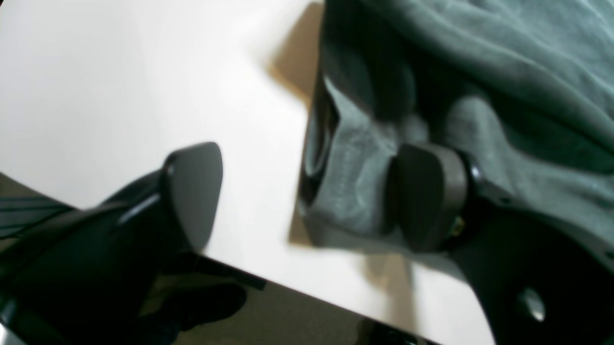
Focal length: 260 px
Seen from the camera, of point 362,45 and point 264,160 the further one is point 264,160.
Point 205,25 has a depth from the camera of 14.1 centimetres.
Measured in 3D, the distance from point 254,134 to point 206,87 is 3.6 centimetres.
